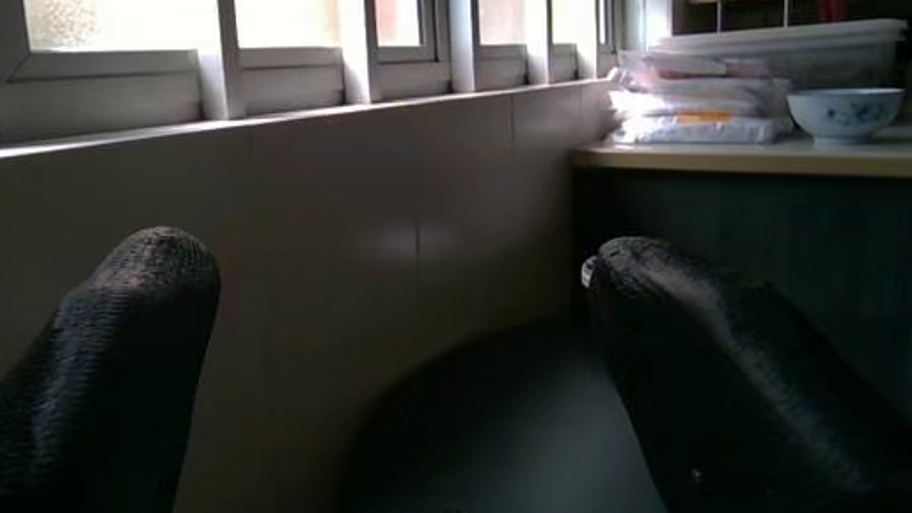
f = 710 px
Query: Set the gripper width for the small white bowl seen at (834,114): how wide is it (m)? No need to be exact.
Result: That'd be about 0.06 m.
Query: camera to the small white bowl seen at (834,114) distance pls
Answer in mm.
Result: The small white bowl seen at (834,114) sits about 772 mm away.
